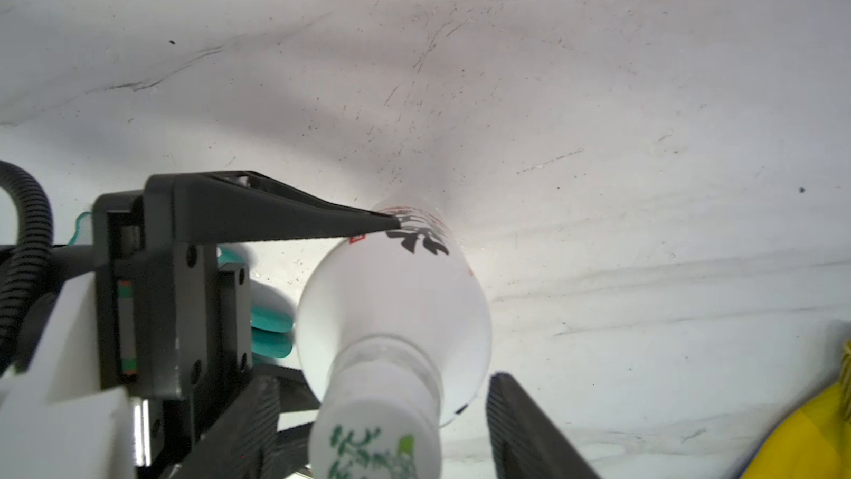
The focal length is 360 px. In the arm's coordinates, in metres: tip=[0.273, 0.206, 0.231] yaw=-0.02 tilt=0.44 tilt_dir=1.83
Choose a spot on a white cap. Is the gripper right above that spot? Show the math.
White cap: at (376, 441)
Where the gripper would land: (381, 395)
Gap right in the picture ≈ 0.001 m
Gap up in the picture ≈ 0.001 m
Picture right, in the arm's axes = (cos(yaw), sin(yaw)) = (cos(-0.02), sin(-0.02)) = (1.000, -0.020)
Picture up, in the arm's axes = (-sin(yaw), cos(yaw)) = (0.020, 1.000)
Move = gap right · picture right + gap up · picture up = 0.001 · (1.000, -0.020) + 0.001 · (0.020, 1.000) = (0.001, 0.001) m
Goal = tip + move = (0.273, 0.206) + (0.001, 0.001) = (0.274, 0.207) m
Length of the move = √(0.001² + 0.001²) = 0.001 m
Lined up (within 0.02 m)? 0.001 < 0.02, so yes
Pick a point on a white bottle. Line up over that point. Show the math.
White bottle: at (393, 315)
Where the gripper would land: (381, 395)
Gap right in the picture ≈ 0.002 m
Gap up in the picture ≈ 0.015 m
Picture right, in the arm's axes = (cos(yaw), sin(yaw)) = (cos(-0.02), sin(-0.02)) = (1.000, -0.020)
Picture up, in the arm's axes = (-sin(yaw), cos(yaw)) = (0.020, 1.000)
Move = gap right · picture right + gap up · picture up = 0.002 · (1.000, -0.020) + 0.015 · (0.020, 1.000) = (0.002, 0.015) m
Goal = tip + move = (0.273, 0.206) + (0.002, 0.015) = (0.275, 0.221) m
Length of the move = √(0.002² + 0.015²) = 0.015 m
Lined up to begin with (within 0.02 m)? 0.015 < 0.02, so yes
